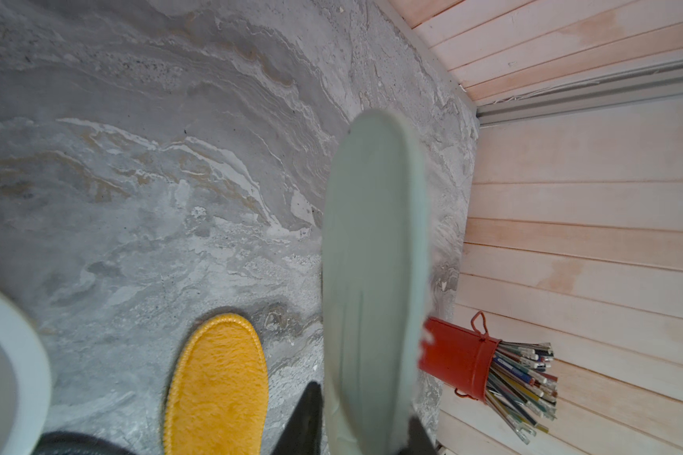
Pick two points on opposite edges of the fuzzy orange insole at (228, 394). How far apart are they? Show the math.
Physical span ~ 7.8 cm
Edges: (169, 391), (267, 396)
Apparent span = sqrt((267 - 169)**2 + (396 - 391)**2) = 98 px
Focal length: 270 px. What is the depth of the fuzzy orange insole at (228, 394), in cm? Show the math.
Distance from the camera = focal length * physical span / apparent span = 270 * 7.8 / 98 = 21.5 cm
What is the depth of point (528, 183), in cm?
51.8
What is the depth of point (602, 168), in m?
0.446
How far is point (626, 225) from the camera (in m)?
0.430
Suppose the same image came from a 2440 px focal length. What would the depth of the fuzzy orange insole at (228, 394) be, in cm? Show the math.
Distance from the camera = focal length * physical span / apparent span = 2440 * 7.8 / 98 = 194.2 cm
